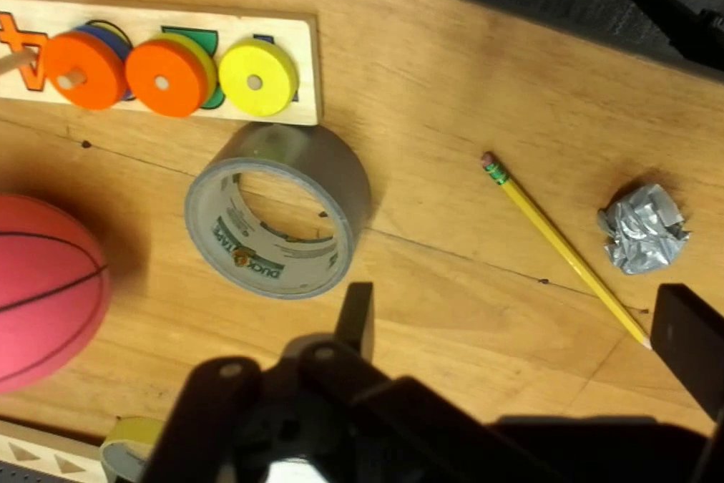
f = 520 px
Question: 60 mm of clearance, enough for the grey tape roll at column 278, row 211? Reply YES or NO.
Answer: NO.

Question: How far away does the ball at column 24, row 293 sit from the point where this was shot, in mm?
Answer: Approximately 270 mm.

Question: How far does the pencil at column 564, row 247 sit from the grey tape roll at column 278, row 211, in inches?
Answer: Approximately 6.9 in.

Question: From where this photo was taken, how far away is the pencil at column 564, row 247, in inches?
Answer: Approximately 12.1 in.

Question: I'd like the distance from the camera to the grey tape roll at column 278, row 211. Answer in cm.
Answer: Approximately 32.5 cm.

